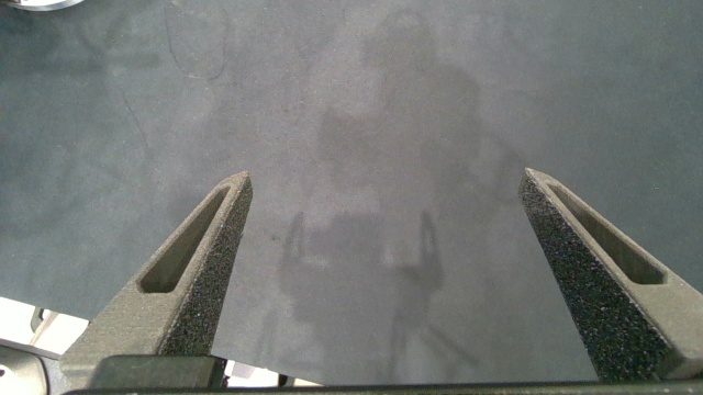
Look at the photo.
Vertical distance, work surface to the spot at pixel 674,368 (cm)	22.6
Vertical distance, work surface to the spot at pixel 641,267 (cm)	20.9
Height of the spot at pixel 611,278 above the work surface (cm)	21.3
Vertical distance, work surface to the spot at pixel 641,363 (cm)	22.0
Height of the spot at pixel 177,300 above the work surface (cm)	21.5
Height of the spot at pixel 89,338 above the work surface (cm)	22.2
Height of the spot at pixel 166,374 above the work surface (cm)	23.0
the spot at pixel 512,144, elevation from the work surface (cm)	0.0
